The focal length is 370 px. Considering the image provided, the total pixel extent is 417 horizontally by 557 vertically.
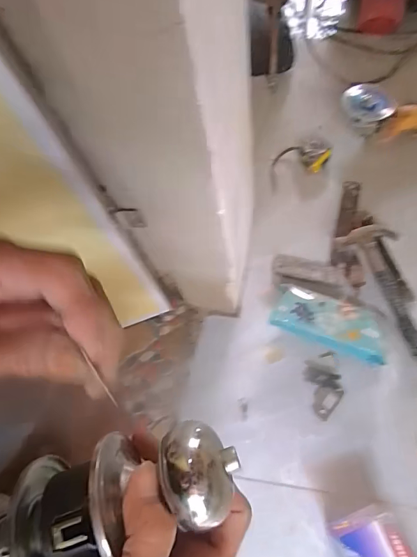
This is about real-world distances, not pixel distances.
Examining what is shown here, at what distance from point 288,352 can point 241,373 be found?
86 mm

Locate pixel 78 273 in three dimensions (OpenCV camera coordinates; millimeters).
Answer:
(-54, -2, 162)

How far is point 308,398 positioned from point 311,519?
6.49 inches

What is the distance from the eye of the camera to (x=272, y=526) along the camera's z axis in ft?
1.662

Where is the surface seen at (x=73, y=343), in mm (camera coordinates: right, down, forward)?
(-58, 29, 163)

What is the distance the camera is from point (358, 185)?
0.724m

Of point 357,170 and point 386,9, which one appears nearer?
point 357,170

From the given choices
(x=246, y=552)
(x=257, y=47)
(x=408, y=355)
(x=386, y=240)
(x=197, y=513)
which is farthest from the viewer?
(x=257, y=47)

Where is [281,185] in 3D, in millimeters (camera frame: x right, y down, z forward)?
(160, -200, 786)

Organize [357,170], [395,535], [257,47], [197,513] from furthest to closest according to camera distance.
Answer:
[257,47]
[357,170]
[395,535]
[197,513]

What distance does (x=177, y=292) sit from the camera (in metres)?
0.655

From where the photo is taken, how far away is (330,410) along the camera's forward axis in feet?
1.809

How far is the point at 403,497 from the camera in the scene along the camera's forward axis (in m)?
0.487

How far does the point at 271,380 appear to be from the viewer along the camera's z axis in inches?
23.18

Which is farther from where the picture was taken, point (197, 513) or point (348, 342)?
point (348, 342)

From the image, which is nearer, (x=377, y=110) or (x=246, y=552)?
(x=246, y=552)

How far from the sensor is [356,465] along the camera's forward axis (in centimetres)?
51.0

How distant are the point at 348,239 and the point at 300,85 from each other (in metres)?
0.428

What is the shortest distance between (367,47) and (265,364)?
0.836 m

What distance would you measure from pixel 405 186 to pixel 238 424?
1.882 feet

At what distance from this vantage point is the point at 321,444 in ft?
1.746

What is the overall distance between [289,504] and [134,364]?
1.043 feet

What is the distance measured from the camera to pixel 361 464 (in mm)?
509
